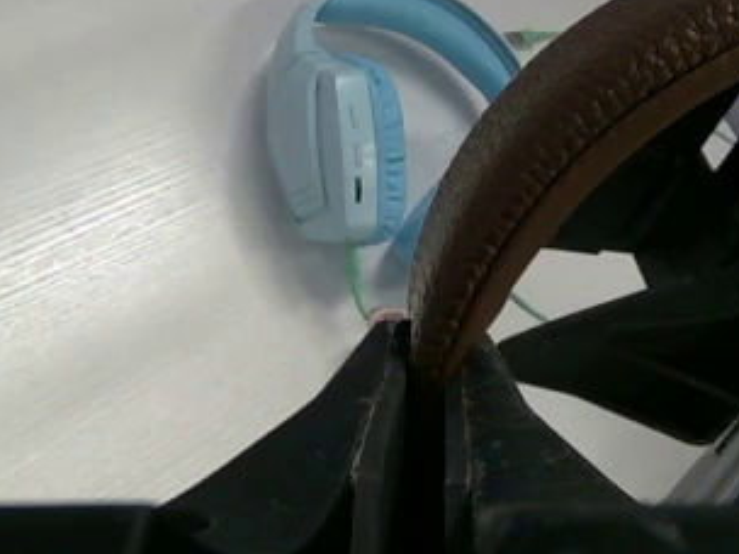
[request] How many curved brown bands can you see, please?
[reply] There is one curved brown band.
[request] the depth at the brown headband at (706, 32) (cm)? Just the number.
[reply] 11.2
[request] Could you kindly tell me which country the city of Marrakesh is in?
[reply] Marrakesh is in Morocco.
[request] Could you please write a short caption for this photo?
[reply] A black gripper holds a curved brown band above a pale surface where light blue headphones lie.
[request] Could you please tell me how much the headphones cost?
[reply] I can't tell their price from the photo.
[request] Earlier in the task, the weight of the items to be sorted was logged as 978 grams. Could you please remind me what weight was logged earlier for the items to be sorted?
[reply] The weight logged earlier was 978 grams.
